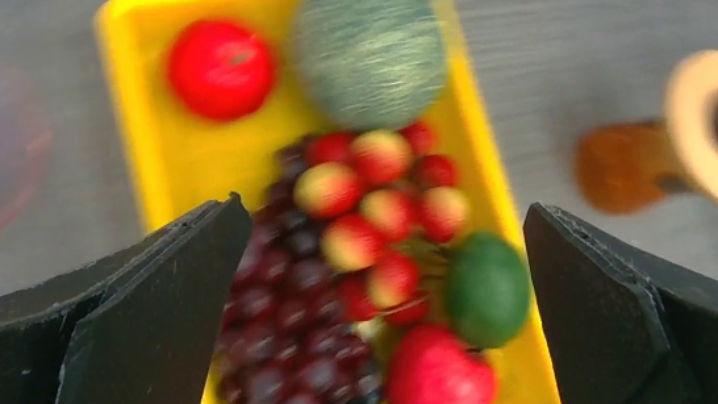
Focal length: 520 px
**Question:** Which direction, left or right, aligns the end effector with the tray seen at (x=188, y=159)?
**Answer:** Looks like left.

**Question:** In a straight line, how far is the melon seen at (x=370, y=58) from the fingertips in cm?
**Answer:** approx 18.9 centimetres

**Question:** Distance from the jaw tips to the tray along the approach axis in cm?
**Answer:** 15.8 centimetres along the approach axis.

